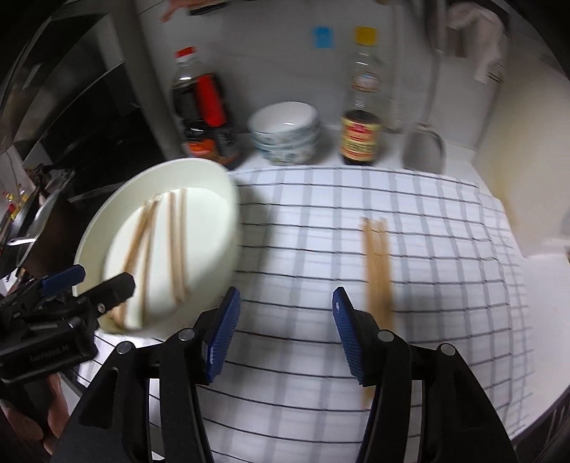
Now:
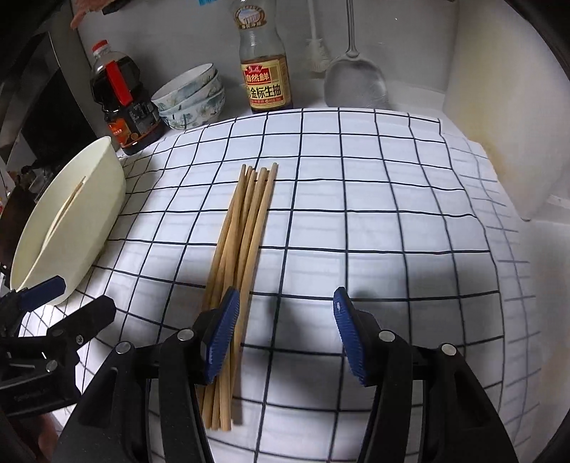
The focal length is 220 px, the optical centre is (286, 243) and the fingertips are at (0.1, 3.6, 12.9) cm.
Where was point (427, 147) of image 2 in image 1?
[471, 208]
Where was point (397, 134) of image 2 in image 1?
[453, 196]
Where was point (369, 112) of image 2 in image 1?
[436, 178]
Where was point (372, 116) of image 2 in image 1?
[438, 181]
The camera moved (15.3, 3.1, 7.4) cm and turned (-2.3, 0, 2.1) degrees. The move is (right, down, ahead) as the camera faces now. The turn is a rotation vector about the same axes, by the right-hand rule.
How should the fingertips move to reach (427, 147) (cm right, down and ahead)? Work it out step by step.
Match in image 1: (471, 208)
Lens distortion: too large to triangulate
Estimated depth ≈ 21.0 cm
Right of the camera ≈ 17.3 cm
Down from the camera ≈ -11.7 cm
Offset = (right, down, depth) - fingertips = (17.3, -11.7, 21.0) - (0.1, 3.6, 12.9) = (17.2, -15.3, 8.1) cm
Would the fingertips close on that exact spot? no
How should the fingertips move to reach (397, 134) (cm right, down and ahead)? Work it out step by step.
Match in image 1: (453, 196)
Lens distortion: too large to triangulate
Estimated depth ≈ 22.2 cm
Right of the camera ≈ 13.8 cm
Down from the camera ≈ -13.5 cm
Offset = (right, down, depth) - fingertips = (13.8, -13.5, 22.2) - (0.1, 3.6, 12.9) = (13.7, -17.1, 9.3) cm
Would the fingertips close on that exact spot? no
